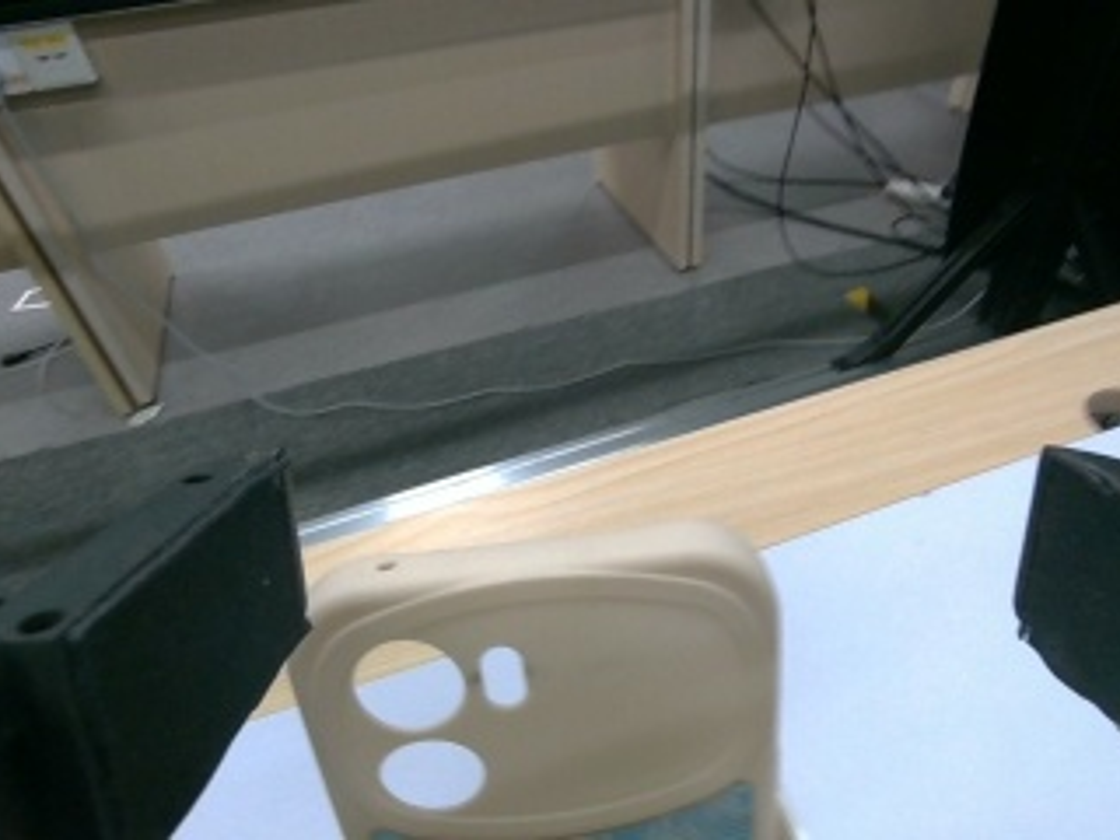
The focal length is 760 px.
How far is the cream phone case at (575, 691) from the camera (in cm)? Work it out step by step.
True size: about 8.3 cm
Endpoints: (298, 710), (780, 677)
Size in the image = sqrt((780 - 298)^2 + (710 - 677)^2) = 483 px
Distance from the camera = focal length * true size / size in the image = 760 * 8.3 / 483 = 13.1 cm
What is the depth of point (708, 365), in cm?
149.8
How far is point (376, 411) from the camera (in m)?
1.461
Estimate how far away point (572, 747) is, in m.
0.133
